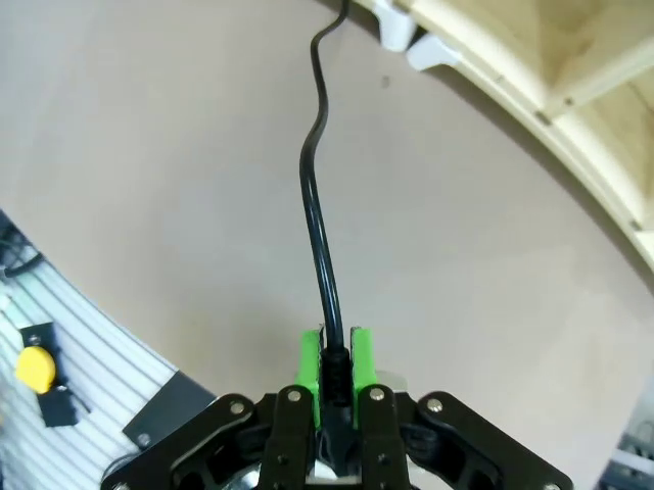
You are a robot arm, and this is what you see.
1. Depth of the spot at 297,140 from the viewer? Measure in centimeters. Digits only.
34.4
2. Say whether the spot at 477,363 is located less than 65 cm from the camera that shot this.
Yes
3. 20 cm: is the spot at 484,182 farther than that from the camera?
Yes
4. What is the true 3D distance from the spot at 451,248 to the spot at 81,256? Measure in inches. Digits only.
14.3
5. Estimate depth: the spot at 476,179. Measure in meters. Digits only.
0.372
